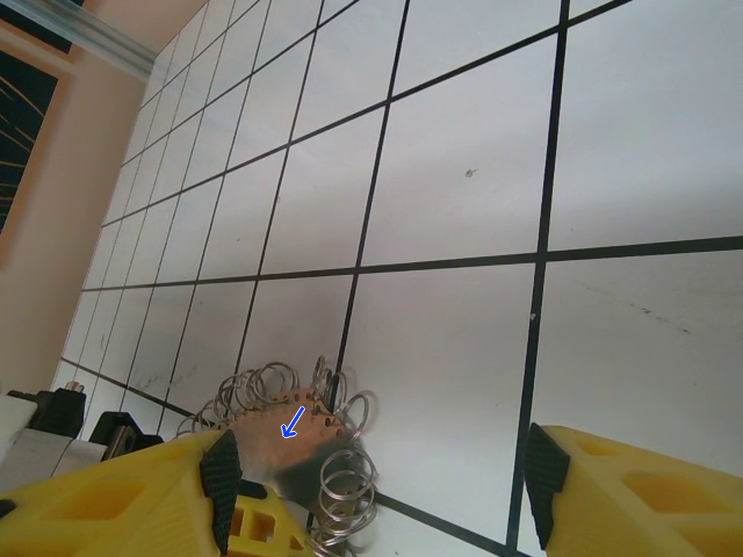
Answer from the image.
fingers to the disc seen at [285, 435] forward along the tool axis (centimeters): 10.9
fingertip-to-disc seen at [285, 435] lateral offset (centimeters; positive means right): -4.7
